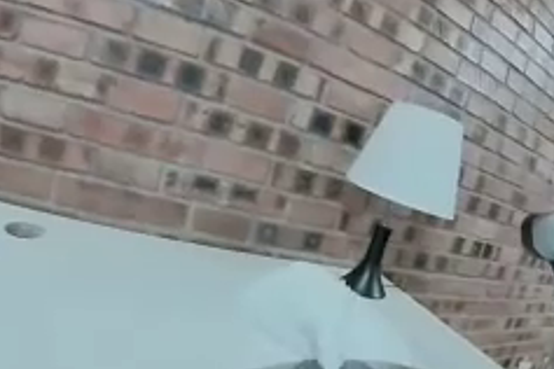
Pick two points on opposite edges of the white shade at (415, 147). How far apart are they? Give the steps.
True size: about 16.9 cm
Edges: (398, 204), (427, 110)
Size in pixels = sqrt((427 - 398)^2 + (204 - 110)^2) = 98 px
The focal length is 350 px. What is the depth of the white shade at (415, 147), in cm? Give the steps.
Depth = focal length * true size / size in pixels = 350 * 16.9 / 98 = 60.4 cm
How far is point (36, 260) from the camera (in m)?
0.374
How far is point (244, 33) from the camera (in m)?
0.590
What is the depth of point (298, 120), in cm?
66.6
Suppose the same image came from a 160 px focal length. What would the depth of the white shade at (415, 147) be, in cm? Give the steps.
Depth = focal length * true size / size in pixels = 160 * 16.9 / 98 = 27.6 cm
